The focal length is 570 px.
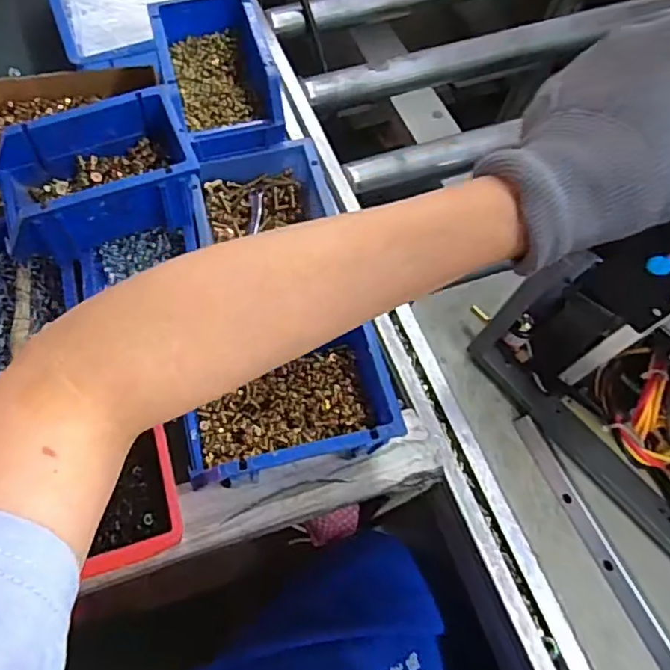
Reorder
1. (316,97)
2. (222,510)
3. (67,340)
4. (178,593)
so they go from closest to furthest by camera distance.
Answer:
1. (67,340)
2. (222,510)
3. (316,97)
4. (178,593)

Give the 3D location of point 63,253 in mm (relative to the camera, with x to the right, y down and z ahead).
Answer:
(-219, -65, 429)

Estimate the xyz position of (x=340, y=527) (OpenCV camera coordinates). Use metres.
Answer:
(0.001, 0.196, 0.619)

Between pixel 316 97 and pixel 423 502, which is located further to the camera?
pixel 316 97

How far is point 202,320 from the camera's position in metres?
0.225

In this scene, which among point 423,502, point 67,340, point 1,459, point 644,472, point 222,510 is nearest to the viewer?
point 1,459

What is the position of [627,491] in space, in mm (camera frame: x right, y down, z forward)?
(233, 124, 521)

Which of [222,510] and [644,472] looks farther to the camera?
[644,472]

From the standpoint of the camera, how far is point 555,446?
535mm

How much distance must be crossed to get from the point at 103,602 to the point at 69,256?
530mm

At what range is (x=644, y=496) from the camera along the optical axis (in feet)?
1.706

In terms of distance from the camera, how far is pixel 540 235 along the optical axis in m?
0.235

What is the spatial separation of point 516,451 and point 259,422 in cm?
22.6

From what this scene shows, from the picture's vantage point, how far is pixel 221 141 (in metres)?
0.495

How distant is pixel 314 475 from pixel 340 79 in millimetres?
506

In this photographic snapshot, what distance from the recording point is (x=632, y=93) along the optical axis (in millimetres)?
234

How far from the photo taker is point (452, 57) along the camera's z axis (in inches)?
29.31

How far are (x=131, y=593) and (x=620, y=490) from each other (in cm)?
60.6

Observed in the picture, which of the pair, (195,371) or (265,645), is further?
(265,645)

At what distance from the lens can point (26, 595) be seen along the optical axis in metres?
0.168

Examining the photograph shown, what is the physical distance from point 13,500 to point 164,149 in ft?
1.184

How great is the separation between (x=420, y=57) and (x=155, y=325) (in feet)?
2.175

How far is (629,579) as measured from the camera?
494 mm
